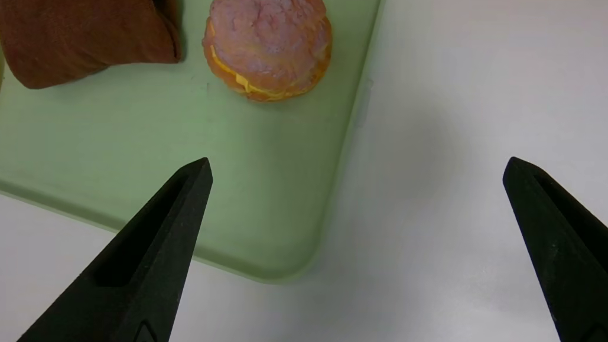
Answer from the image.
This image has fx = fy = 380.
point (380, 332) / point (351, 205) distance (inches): 3
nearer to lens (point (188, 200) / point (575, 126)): point (188, 200)
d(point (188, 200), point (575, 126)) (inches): 9
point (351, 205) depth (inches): 10
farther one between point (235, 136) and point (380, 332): point (235, 136)
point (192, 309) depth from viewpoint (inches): 10
